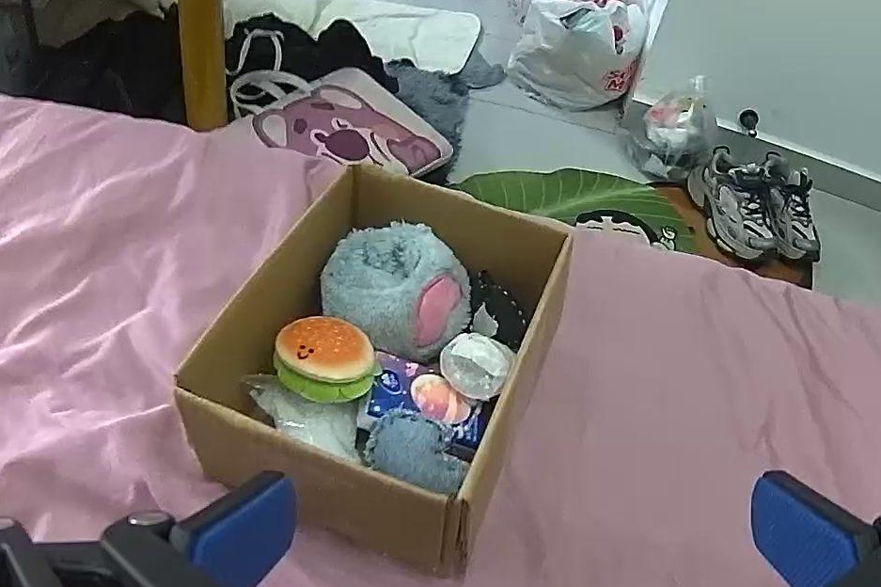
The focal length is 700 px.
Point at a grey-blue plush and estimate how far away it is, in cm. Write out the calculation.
Location: (393, 285)
Endpoints: (336, 244), (465, 328)
Size in pixels = √((465 - 336)² + (328 - 244)²) = 154 px
Actual size ≈ 9.3 cm
Depth = focal length × actual size / size in pixels = 700 × 9.3 / 154 = 42.3 cm
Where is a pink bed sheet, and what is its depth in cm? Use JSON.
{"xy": [16, 285], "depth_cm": 41.1}
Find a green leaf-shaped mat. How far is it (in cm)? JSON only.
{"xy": [581, 196], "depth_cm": 129.9}
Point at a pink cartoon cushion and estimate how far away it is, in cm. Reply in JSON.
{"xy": [344, 134], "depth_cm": 112.0}
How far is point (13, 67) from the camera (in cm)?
96.4
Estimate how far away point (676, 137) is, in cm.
131.4
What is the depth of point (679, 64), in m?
1.375
